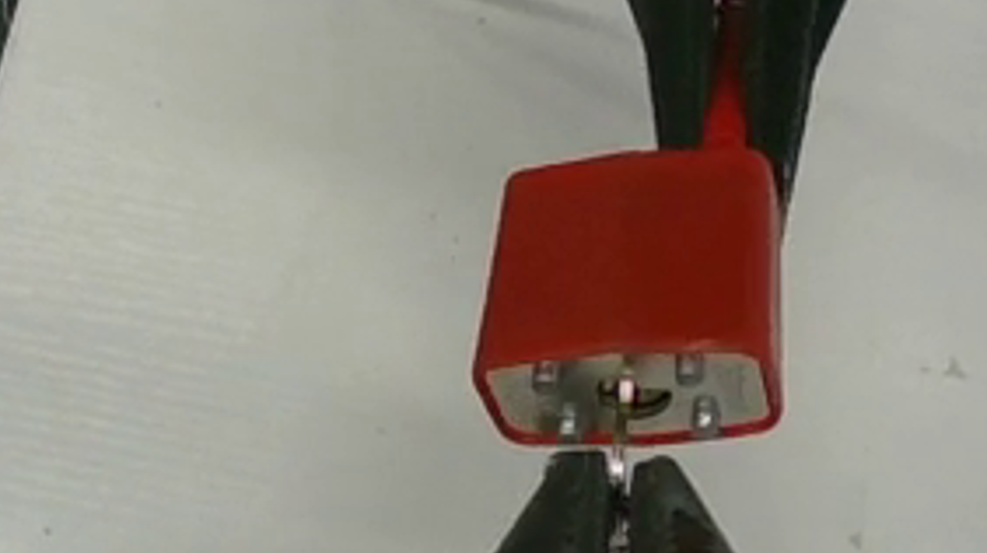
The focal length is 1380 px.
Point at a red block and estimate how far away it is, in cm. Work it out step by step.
Location: (638, 260)
Opposite edges: (488, 295), (778, 295)
Apparent size = 778 - 488 = 290 px
Physical size ≈ 3.2 cm
Depth = focal length · physical size / apparent size = 1380 · 3.2 / 290 = 15.2 cm
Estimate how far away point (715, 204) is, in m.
0.156
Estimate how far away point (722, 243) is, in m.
0.152
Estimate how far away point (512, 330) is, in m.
0.151
